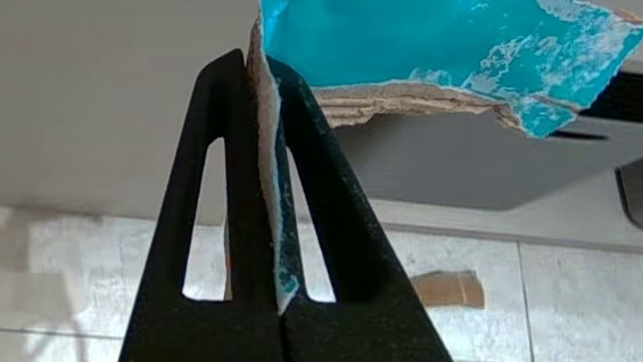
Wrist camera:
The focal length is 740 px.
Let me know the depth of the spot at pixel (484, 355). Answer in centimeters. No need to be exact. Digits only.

90

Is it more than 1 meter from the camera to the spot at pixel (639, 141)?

No.

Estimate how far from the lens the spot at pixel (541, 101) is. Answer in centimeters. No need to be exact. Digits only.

13

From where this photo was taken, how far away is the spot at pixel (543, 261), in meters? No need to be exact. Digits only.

0.96

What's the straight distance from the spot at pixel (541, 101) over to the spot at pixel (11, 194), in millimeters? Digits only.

689

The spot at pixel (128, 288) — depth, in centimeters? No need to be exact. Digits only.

79

